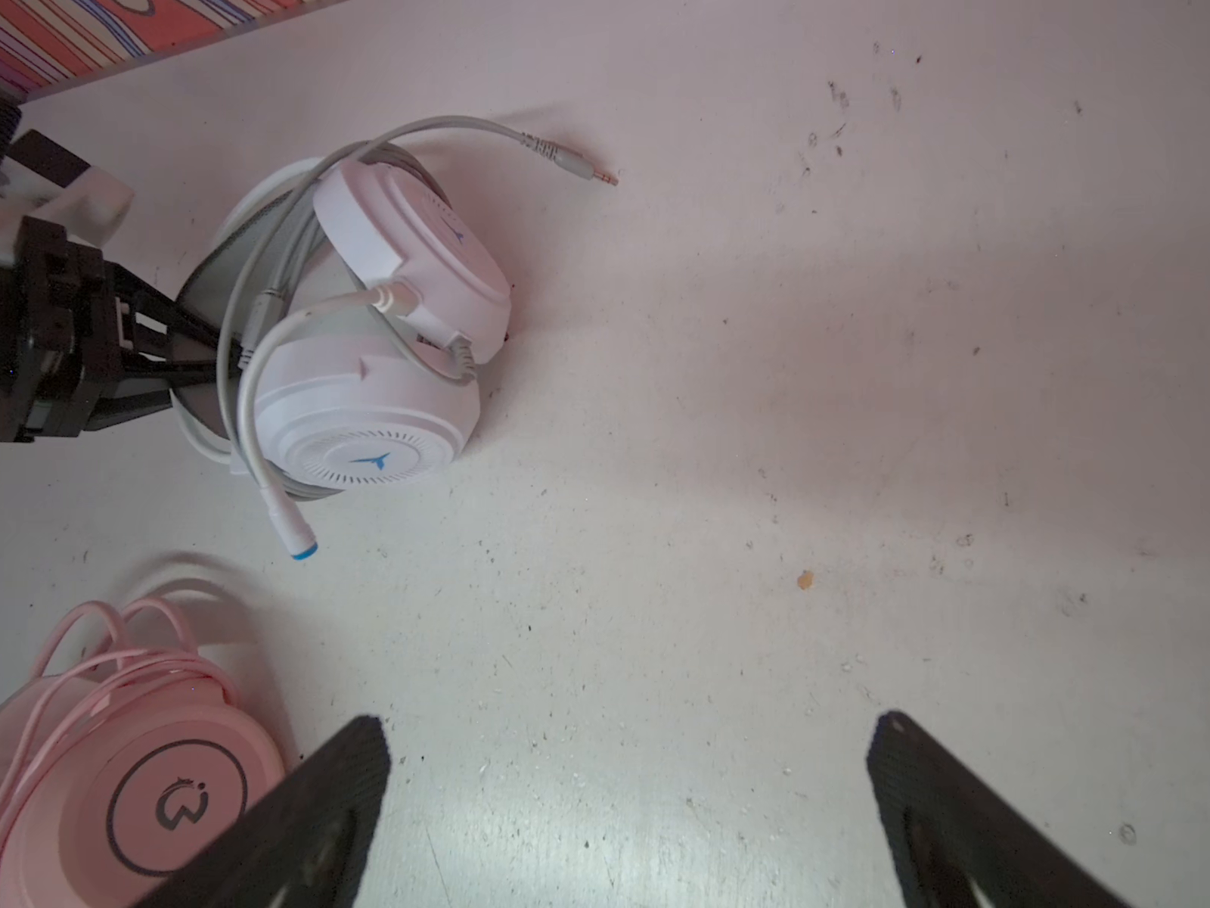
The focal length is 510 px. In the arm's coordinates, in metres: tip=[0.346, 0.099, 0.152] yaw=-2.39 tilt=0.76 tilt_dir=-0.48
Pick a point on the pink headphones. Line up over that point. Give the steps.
Pink headphones: at (120, 761)
Going straight down, the gripper lands at: (720, 652)
Offset right in the image: about -0.254 m
Offset up in the image: about -0.043 m
Image right, in the arm's axes = (cos(yaw), sin(yaw)) = (cos(-2.39), sin(-2.39)) = (-0.731, -0.683)
Image up, in the arm's axes = (-sin(yaw), cos(yaw)) = (0.683, -0.731)
Move = offset right * image right + offset up * image up = -0.254 * (-0.731, -0.683) + (-0.043) * (0.683, -0.731) = (0.156, 0.205) m
New position = tip + move = (0.346, 0.099) + (0.156, 0.205) = (0.502, 0.304) m
Distance to move = sqrt(0.156^2 + 0.205^2) = 0.258 m
Lined up already (within 0.02 m)? 0.258 >= 0.02, so no
